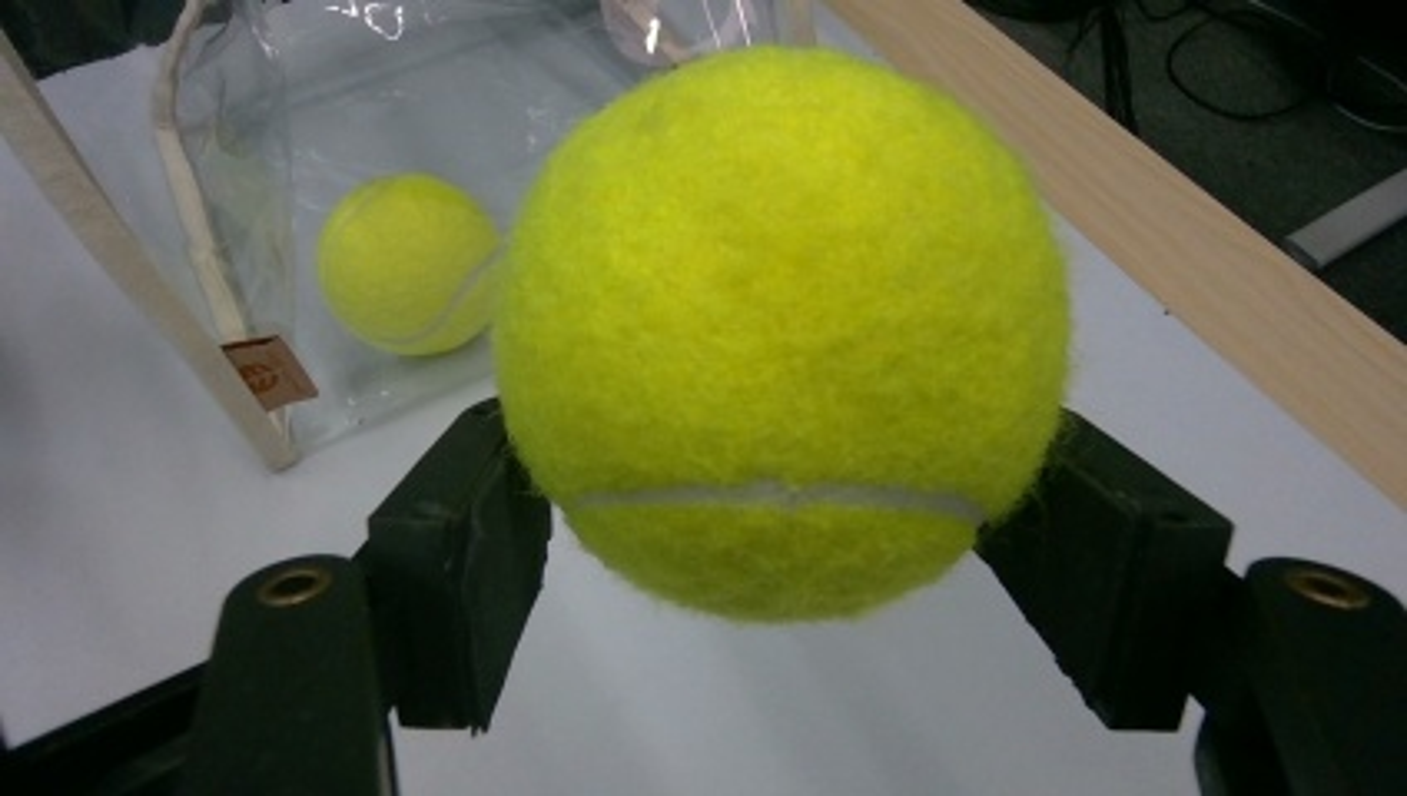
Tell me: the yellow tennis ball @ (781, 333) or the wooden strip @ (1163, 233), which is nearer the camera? the yellow tennis ball
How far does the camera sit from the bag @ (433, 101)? 36.5 centimetres
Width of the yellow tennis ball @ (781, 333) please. 5.4 centimetres
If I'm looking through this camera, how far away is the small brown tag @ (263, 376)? 23.9 centimetres
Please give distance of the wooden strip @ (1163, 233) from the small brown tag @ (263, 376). 39.7 centimetres
